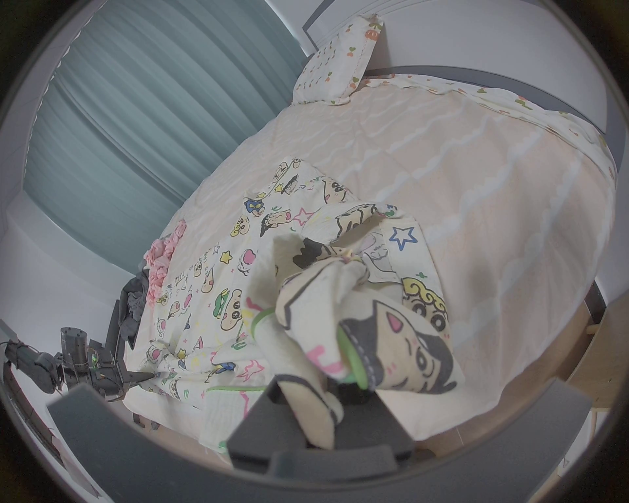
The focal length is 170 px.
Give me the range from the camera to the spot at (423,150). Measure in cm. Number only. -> 18.6
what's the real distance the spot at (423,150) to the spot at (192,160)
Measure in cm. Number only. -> 171.1
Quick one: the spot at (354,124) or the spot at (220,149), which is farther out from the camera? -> spot at (220,149)
